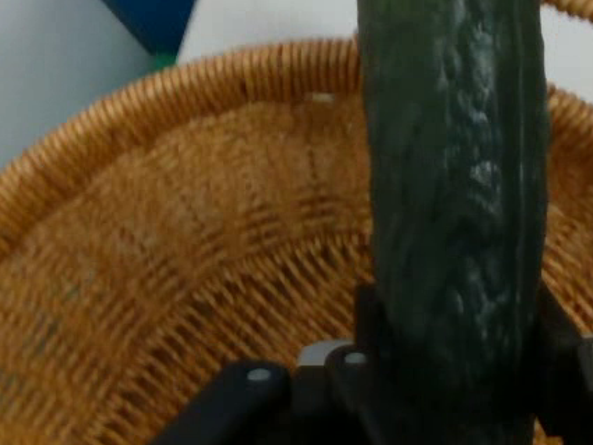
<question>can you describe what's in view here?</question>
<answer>a dark green cucumber is held upright in a black gripper, over or inside a round woven basket. the basket is golden brown and fills most of the view. behind it there's a white surface and a bit of something blue in the top left.</answer>
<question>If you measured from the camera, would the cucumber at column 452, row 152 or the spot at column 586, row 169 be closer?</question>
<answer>cucumber at column 452, row 152</answer>
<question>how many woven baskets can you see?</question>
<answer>there's one woven basket.</answer>
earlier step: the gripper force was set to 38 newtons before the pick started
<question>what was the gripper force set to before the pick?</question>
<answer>it was set to 38 newtons.</answer>
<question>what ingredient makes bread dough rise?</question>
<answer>yeast</answer>
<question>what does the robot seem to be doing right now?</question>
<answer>moving a cucumber in or out of a basket</answer>
